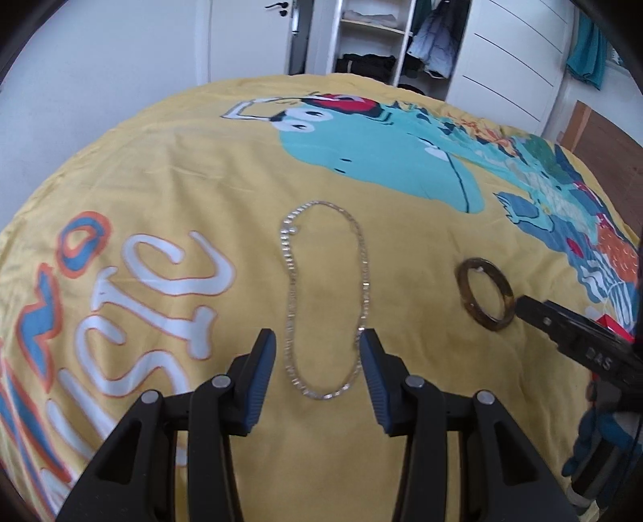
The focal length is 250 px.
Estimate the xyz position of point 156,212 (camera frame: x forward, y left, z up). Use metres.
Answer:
(0.197, 0.156, 0.056)

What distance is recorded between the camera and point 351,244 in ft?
0.67

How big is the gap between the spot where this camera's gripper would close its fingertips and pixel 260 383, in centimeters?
5.0

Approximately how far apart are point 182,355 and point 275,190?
177 mm

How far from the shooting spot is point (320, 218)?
0.22 m

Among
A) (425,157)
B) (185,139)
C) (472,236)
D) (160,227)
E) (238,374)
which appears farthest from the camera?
(425,157)

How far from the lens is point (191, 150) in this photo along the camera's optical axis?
27.4cm

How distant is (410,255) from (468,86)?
140.2 centimetres

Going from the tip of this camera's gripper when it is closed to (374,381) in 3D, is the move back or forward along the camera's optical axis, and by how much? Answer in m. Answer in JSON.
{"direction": "back", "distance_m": 0.043}

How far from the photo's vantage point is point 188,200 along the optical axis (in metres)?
0.21

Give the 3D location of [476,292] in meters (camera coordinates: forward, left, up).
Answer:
(0.190, -0.142, -0.020)

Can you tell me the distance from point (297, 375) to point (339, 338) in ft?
0.12

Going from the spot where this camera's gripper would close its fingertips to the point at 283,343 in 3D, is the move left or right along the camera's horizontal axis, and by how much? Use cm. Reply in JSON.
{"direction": "left", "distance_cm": 2.2}

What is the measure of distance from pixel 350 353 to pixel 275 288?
68 mm

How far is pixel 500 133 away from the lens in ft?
2.13

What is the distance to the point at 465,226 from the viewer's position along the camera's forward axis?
0.24 meters

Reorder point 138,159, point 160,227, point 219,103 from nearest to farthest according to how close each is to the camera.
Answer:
point 160,227
point 138,159
point 219,103

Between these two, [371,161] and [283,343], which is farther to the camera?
[371,161]

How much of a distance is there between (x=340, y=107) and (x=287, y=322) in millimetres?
490

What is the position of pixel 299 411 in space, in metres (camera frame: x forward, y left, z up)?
(0.124, 0.010, -0.080)

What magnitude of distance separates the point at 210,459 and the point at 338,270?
0.16 meters

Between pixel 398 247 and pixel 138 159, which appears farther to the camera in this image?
pixel 138 159

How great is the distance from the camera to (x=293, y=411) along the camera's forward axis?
0.12 metres

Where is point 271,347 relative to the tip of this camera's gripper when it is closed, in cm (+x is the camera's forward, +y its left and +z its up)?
(-2.2, 2.1, 0.0)

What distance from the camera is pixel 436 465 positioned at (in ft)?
0.14

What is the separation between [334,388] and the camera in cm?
13.7

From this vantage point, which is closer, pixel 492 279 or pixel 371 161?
pixel 492 279
